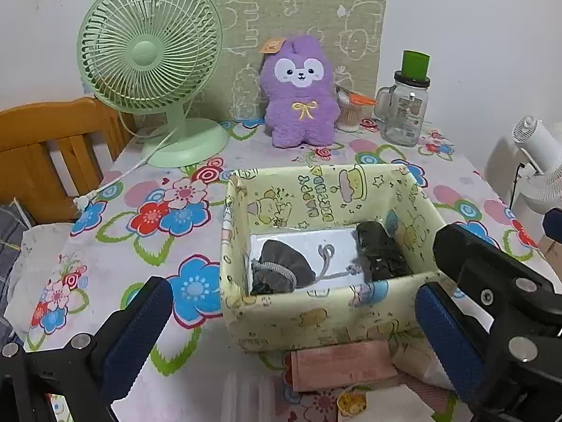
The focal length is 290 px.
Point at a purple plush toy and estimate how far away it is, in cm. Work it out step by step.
Pixel: (297, 76)
Endpoints: (268, 97), (334, 87)
Apparent size = sqrt((334 - 268)^2 + (97 - 87)^2) = 67 px
Physical size ≈ 12.4 cm
Depth = focal length * physical size / apparent size = 290 * 12.4 / 67 = 53.7 cm
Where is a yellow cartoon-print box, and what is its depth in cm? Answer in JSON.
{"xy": [321, 196], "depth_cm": 32.1}
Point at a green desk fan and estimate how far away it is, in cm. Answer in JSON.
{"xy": [150, 42], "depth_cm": 31.1}
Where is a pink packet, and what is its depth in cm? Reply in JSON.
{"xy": [355, 362], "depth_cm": 22.5}
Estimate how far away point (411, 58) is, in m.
0.463
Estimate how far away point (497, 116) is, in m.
0.683
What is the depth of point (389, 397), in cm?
16.8
